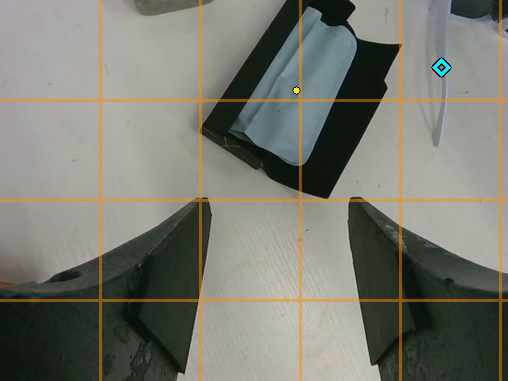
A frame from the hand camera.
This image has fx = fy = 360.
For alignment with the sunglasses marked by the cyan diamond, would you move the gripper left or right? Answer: right
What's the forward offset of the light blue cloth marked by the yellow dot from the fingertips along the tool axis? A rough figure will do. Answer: 15 cm
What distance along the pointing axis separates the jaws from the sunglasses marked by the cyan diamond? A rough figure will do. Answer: 21 cm
